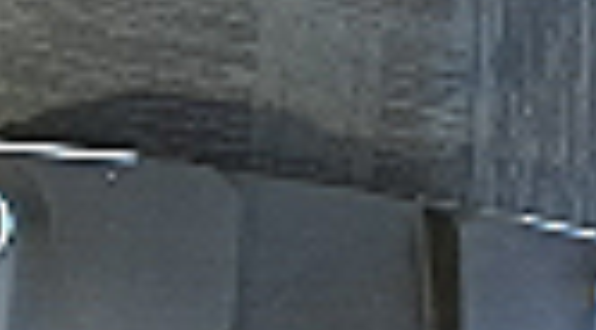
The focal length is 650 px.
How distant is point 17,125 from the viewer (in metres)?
0.67

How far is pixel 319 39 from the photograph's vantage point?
81.4cm

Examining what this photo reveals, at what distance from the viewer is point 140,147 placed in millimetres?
714

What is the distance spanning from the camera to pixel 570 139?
0.95 meters

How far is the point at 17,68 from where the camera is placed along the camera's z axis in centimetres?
67.7

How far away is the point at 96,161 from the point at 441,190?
523 mm

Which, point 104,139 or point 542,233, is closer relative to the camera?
point 542,233

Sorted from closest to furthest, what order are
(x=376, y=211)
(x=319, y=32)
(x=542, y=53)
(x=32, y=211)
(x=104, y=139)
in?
(x=32, y=211) < (x=376, y=211) < (x=104, y=139) < (x=319, y=32) < (x=542, y=53)

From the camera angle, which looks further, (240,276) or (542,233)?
(542,233)

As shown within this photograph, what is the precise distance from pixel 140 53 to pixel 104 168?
0.31m

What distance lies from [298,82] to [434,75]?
0.20 metres

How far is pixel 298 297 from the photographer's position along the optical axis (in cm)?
50.8

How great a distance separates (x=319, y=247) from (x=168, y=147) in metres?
0.27

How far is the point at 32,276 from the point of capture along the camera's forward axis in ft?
1.33

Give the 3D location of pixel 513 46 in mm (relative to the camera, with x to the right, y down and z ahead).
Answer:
(313, -172, 929)

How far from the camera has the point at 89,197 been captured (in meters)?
0.43

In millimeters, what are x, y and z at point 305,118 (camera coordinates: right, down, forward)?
(10, -56, 792)

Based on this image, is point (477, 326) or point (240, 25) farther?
point (240, 25)

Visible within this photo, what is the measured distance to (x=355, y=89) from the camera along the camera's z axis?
82.3cm

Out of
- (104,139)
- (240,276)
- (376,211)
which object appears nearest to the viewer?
(240,276)

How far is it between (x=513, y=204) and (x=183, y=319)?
1.961 feet

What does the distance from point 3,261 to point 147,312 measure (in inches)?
3.60

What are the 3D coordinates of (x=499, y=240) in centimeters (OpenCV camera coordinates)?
(17.8, 6.7, 55.5)
